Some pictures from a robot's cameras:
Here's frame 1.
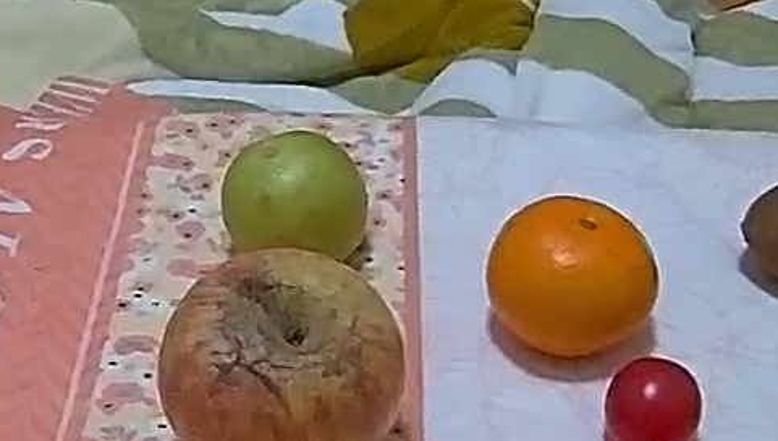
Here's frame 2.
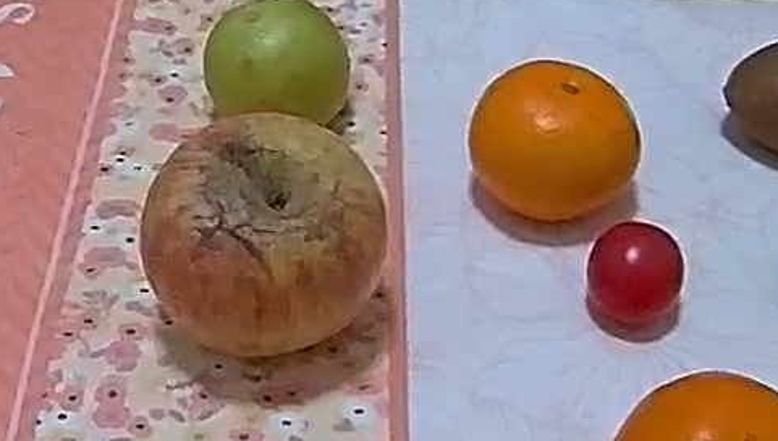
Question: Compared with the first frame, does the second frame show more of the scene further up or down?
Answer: Down.

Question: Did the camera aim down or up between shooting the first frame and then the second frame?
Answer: Down.

